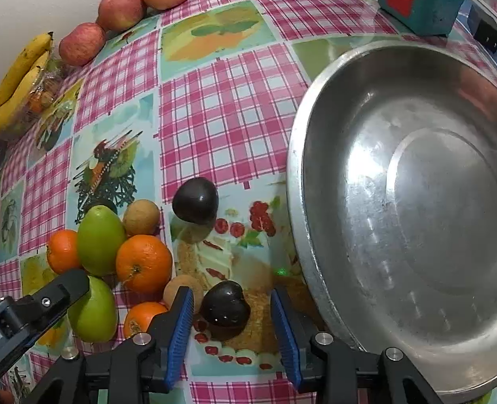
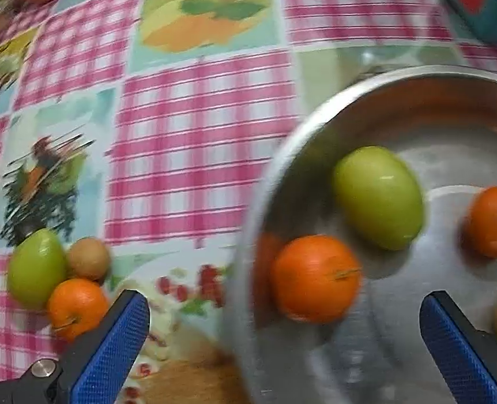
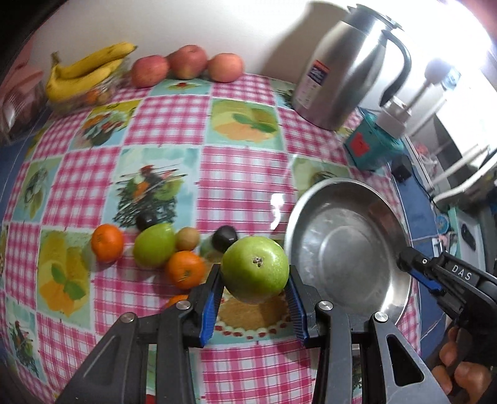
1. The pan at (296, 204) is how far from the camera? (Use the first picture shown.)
Approx. 111mm.
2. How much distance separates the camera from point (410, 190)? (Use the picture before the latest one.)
Approx. 146mm.
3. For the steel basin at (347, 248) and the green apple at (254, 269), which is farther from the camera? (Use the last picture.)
The steel basin.
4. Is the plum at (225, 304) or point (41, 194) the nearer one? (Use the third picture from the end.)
The plum at (225, 304).
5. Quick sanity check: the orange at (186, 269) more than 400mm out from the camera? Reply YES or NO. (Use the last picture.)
NO.
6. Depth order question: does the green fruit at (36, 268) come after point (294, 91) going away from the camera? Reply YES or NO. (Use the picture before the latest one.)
NO.
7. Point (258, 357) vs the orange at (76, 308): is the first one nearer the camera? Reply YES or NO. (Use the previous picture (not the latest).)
YES.
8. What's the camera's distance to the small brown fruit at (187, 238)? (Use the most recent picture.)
Approx. 178mm.
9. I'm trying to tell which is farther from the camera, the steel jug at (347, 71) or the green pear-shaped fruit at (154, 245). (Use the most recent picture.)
The steel jug.
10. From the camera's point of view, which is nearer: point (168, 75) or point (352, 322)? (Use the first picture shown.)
Point (352, 322).
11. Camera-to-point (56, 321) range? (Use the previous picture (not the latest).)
Approx. 161mm.
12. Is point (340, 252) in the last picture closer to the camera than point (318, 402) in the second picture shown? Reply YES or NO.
NO.
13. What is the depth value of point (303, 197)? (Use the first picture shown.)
Approx. 112mm.
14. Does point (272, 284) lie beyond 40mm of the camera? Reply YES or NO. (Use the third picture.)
YES.
